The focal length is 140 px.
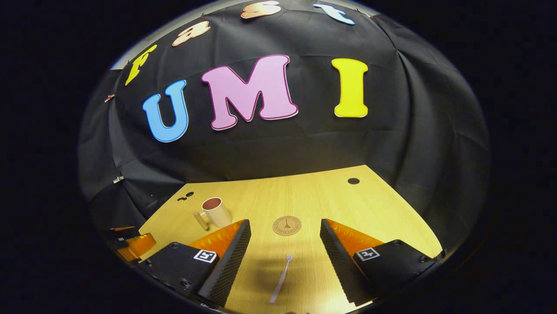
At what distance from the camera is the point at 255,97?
477mm

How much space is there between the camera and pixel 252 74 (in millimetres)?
427

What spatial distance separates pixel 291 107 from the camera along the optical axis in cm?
49.9

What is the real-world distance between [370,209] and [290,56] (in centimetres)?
67.8

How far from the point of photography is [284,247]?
299 millimetres

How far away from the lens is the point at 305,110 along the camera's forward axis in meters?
0.506

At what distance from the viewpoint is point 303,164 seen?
0.636m

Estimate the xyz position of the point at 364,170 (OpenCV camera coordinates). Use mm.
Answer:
(409, 55, 589)

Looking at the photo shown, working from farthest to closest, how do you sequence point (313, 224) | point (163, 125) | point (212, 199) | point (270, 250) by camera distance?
1. point (163, 125)
2. point (212, 199)
3. point (313, 224)
4. point (270, 250)

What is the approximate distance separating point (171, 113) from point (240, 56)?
41.8 cm

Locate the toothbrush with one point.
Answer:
[281,279]

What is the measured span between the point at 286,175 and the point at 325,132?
29.3cm

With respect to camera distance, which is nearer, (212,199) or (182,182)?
(212,199)

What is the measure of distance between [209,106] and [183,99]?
14.7 centimetres

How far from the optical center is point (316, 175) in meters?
0.636

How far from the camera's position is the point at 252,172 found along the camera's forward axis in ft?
2.216

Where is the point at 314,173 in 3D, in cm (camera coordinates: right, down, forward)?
(17.1, 7.2, 66.1)

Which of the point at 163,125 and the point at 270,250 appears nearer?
the point at 270,250
